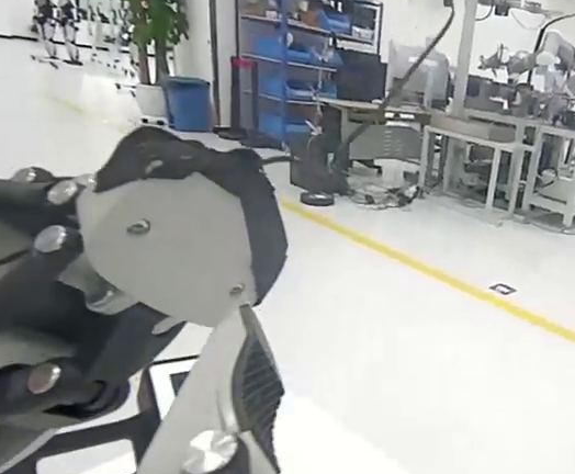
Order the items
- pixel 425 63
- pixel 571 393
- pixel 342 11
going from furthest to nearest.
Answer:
pixel 342 11 > pixel 425 63 > pixel 571 393

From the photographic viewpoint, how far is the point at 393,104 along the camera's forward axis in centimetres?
426.4

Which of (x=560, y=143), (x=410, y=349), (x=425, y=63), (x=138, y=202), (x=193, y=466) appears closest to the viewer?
(x=193, y=466)

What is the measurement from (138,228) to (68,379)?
4.2cm

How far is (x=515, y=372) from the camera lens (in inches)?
70.74

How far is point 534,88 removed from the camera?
3.66m

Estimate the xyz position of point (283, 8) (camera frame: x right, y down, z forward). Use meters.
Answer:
(0.046, -1.999, 4.819)

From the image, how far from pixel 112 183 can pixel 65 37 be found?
7538mm

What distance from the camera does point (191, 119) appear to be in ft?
17.88

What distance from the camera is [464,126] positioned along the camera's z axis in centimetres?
385.9

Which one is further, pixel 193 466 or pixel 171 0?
pixel 171 0

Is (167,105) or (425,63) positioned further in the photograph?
(167,105)

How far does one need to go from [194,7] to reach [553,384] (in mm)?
4635

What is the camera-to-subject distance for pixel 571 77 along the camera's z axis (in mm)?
3332

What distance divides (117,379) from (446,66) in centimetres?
449.8

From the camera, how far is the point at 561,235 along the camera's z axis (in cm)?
333.6

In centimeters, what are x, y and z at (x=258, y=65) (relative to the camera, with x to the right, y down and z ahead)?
(-17.5, -158.2, 515.3)

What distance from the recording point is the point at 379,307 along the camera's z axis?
2.35 metres

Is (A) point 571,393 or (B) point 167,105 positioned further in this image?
(B) point 167,105

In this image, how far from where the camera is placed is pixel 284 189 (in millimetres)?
4185

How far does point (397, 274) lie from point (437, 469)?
141.2 cm

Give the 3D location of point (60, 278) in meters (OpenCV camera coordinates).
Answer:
(-0.052, 0.012, 0.159)

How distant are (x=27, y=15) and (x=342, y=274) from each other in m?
6.39
